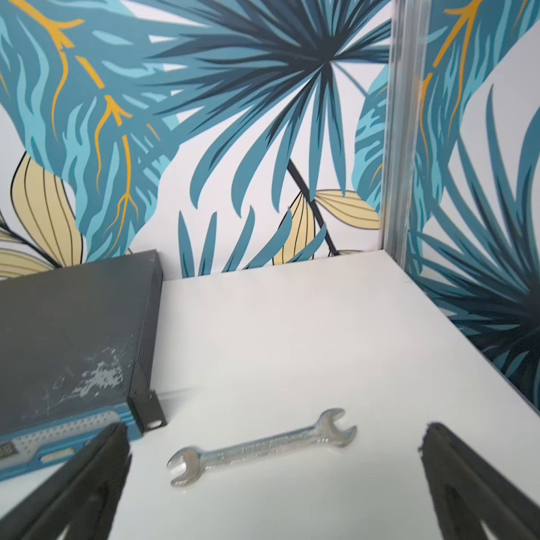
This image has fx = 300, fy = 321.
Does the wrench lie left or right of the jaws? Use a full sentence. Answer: Measured against the claw, the wrench lies left.
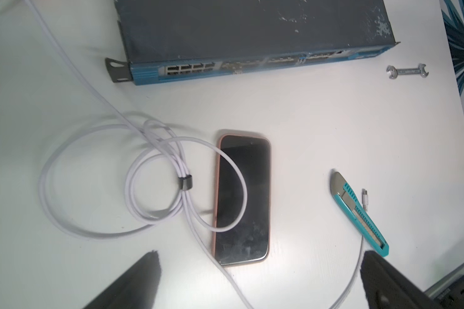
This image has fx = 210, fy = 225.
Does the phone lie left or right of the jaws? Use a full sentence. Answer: Measured against the claw, the phone lies left.
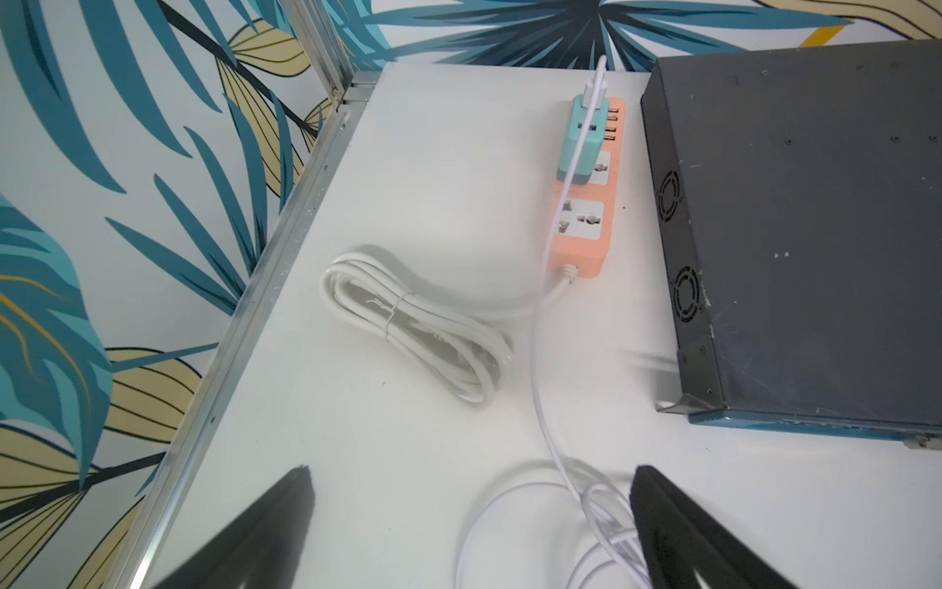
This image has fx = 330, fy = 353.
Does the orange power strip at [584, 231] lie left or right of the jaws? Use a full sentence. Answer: Measured against the claw, the orange power strip lies right.
